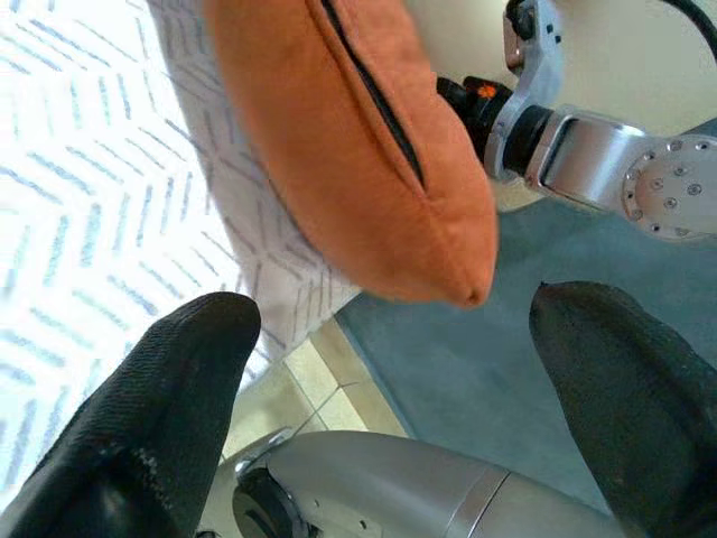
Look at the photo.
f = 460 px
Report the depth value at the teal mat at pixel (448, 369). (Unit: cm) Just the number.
80
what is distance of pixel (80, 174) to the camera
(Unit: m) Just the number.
0.24
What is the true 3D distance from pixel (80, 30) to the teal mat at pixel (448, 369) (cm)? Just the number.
70
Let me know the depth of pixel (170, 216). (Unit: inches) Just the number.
10
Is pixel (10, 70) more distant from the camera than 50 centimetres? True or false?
False.
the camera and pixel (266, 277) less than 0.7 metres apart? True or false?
True.
